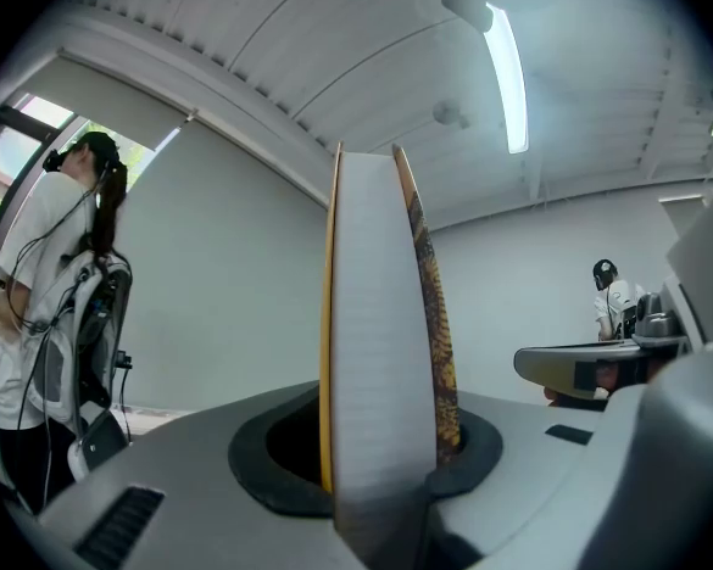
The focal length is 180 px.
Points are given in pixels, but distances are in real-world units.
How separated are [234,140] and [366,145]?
1.199 meters

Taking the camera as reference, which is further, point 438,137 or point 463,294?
point 463,294

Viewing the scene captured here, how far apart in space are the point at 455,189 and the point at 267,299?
233.0cm

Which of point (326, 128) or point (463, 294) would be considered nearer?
point (326, 128)

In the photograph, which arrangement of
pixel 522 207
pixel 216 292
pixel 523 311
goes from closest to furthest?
pixel 216 292 → pixel 523 311 → pixel 522 207

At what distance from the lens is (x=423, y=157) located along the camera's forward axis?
160.6 centimetres

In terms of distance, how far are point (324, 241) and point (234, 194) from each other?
0.960 meters

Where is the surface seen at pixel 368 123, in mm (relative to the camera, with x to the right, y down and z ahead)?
(95, -1453, 1339)

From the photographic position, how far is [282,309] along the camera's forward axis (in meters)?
1.390

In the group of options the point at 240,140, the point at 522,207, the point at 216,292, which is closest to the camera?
the point at 216,292

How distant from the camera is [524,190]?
1.610 meters

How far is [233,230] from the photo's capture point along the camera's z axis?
1158 mm

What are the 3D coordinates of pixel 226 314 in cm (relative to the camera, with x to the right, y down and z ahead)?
(-84.4, 19.1, 105.0)

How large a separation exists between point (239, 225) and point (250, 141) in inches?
30.50

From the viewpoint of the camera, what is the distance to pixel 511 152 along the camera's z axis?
3.379 feet

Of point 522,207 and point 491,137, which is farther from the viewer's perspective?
point 522,207

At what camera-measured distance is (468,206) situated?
81.90 inches

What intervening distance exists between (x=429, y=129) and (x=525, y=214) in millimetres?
1602

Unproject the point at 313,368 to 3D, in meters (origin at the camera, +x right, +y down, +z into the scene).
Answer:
(-0.378, 0.733, 1.517)

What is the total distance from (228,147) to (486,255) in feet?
9.390

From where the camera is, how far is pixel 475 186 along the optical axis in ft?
5.947

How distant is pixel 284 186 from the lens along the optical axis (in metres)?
1.567

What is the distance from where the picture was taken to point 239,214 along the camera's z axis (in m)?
1.205
